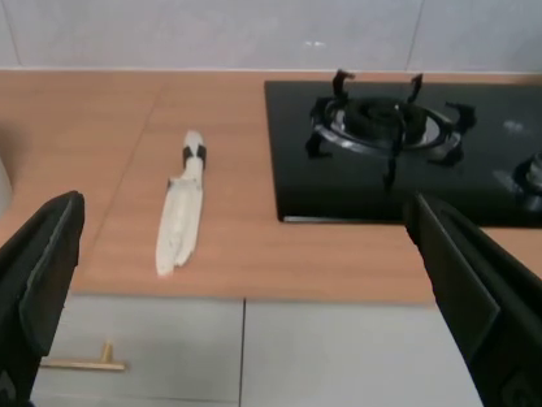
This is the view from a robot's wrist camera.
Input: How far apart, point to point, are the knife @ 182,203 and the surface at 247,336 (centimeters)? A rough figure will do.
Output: 16 centimeters
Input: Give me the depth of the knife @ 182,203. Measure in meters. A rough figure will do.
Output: 0.45 meters
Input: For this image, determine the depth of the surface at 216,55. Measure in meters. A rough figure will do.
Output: 0.84 meters
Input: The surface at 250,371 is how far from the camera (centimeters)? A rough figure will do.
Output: 48 centimeters
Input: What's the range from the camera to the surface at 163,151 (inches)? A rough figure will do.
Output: 22 inches
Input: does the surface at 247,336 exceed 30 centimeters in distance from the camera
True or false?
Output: True
